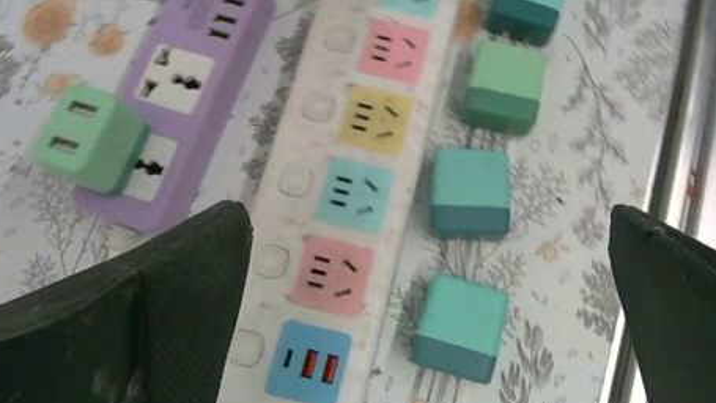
Of the plug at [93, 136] and the white socket strip, the larger object in real life is the white socket strip.
Horizontal move in the image needed to bring the white socket strip to the plug: left.
Answer: to be horizontally centred in the photo, the purple socket block at [216, 14] moves right.
Considering only the image's vertical axis, the way the white socket strip lies from the purple socket block at [216, 14] is down.
The way the purple socket block at [216, 14] must go, vertically in the frame, to land at the plug is down.
